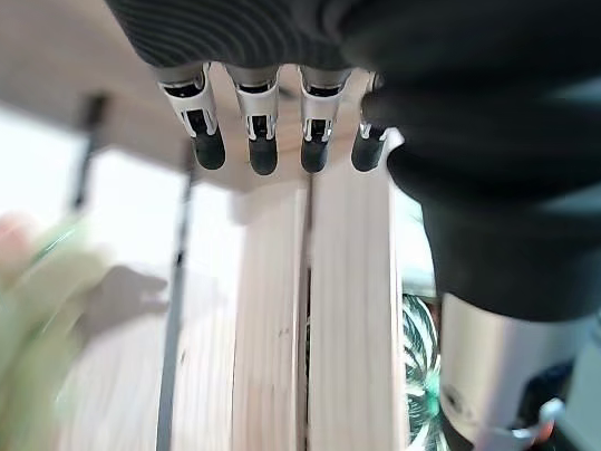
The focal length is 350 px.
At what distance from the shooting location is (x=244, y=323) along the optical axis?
0.830ft

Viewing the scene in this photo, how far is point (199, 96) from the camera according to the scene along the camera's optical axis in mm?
122

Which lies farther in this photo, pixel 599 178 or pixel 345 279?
pixel 345 279

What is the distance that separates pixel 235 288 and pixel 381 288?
0.107 metres

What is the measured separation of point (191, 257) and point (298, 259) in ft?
0.245

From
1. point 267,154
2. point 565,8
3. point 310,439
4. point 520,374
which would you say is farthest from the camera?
point 310,439

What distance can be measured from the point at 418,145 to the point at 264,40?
0.037m

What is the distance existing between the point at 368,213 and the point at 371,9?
7.04 inches

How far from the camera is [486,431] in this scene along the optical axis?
0.080 m

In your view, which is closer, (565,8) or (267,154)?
(565,8)

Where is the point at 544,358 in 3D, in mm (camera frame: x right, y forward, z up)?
(47, 68, -26)

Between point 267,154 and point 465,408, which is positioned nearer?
point 465,408

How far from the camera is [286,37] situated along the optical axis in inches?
2.77

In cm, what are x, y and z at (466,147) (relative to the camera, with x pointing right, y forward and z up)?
(2.6, 5.6, 1.2)

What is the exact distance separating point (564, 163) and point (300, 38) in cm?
5.1

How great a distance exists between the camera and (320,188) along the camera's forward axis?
245 millimetres

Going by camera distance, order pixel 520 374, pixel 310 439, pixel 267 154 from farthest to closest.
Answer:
pixel 310 439 → pixel 267 154 → pixel 520 374

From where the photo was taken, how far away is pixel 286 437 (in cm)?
23.4

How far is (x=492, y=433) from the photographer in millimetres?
80

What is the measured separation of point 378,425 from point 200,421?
111 mm

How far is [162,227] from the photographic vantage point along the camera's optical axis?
21.6 centimetres

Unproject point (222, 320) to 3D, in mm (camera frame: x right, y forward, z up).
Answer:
(-55, 240, -68)

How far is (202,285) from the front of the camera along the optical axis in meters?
0.233
